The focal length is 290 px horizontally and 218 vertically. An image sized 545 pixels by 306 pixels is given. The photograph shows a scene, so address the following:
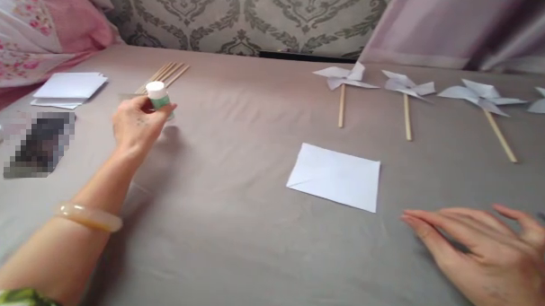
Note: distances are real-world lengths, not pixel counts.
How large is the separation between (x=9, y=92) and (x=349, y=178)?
0.726 m

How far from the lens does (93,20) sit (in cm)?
60.4

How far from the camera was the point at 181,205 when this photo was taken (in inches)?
14.78

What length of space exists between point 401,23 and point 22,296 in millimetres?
778

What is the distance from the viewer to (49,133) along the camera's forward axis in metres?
0.432

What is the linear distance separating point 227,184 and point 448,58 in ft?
2.019

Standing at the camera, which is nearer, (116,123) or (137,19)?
(116,123)

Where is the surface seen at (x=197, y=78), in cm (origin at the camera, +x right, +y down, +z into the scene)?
(-16.0, -21.0, 58.8)

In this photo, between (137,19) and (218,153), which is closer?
(218,153)

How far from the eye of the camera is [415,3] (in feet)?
1.857

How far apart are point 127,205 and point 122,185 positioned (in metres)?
0.058

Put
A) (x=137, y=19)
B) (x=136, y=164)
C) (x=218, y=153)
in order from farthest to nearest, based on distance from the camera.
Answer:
(x=137, y=19) → (x=218, y=153) → (x=136, y=164)

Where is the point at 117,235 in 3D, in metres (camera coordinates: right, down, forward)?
(-0.177, 0.126, 0.339)

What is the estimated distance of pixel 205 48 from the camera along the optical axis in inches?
32.75

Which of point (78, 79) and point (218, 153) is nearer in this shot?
point (218, 153)

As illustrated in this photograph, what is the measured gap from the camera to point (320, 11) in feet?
2.252

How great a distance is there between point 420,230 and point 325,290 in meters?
0.120

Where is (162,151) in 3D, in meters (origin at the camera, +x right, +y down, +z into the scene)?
(-0.169, 0.001, 0.436)

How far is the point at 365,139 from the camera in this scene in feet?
1.650

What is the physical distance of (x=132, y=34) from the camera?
816mm

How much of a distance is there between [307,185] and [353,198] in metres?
0.055

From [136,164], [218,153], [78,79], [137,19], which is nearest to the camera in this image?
[136,164]

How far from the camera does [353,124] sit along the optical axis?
0.528 metres
